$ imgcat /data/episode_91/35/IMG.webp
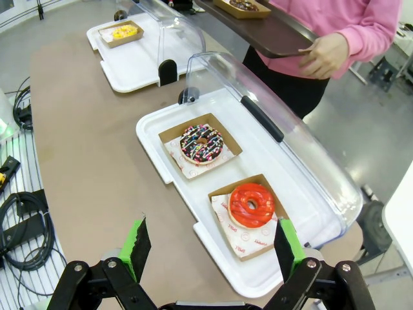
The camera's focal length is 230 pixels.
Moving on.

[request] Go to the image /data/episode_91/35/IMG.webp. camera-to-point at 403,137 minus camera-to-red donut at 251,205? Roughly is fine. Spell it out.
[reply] one hundred sixty-six centimetres
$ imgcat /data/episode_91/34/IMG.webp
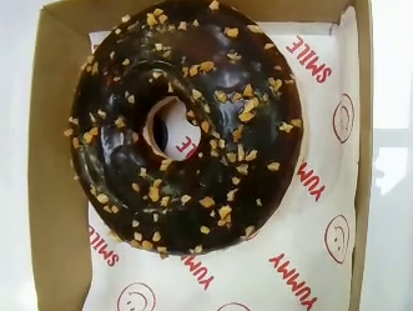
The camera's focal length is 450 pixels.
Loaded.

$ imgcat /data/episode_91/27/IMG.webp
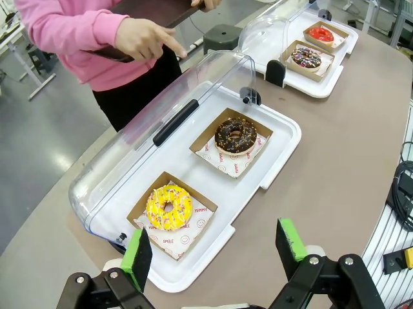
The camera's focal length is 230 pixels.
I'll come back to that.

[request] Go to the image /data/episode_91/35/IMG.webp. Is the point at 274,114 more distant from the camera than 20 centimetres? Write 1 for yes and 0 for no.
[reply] 1
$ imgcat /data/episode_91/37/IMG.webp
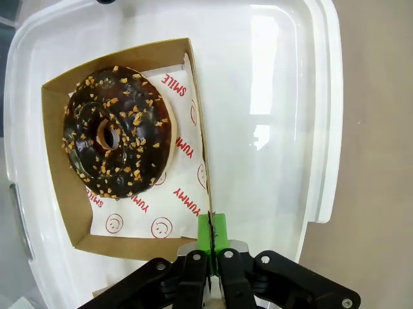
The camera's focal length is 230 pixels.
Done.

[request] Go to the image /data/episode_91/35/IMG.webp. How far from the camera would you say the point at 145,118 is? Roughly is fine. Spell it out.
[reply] fifty-three centimetres
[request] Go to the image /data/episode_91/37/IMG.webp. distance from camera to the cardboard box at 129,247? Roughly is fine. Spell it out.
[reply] eighteen centimetres
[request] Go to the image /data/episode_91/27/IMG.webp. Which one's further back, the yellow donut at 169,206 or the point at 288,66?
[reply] the point at 288,66
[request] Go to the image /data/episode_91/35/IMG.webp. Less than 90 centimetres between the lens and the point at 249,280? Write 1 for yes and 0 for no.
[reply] 1
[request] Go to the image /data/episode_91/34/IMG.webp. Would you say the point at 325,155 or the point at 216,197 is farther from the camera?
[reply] the point at 325,155
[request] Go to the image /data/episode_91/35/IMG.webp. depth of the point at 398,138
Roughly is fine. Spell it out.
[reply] two hundred eight centimetres
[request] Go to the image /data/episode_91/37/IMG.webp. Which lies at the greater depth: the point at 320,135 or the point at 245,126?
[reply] the point at 245,126
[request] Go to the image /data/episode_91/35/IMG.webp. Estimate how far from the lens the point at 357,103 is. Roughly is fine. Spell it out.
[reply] two hundred twenty-four centimetres
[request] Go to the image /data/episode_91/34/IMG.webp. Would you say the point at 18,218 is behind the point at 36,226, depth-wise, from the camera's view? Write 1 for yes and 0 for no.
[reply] 1
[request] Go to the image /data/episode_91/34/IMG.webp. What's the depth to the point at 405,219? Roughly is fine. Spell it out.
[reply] sixteen centimetres
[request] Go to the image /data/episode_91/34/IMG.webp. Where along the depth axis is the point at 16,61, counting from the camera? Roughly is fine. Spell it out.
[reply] twenty-two centimetres
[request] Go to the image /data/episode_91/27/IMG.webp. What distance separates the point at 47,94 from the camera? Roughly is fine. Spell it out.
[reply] two hundred thirty-three centimetres
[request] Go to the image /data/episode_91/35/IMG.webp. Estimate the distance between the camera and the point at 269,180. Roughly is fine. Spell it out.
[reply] fifty-one centimetres
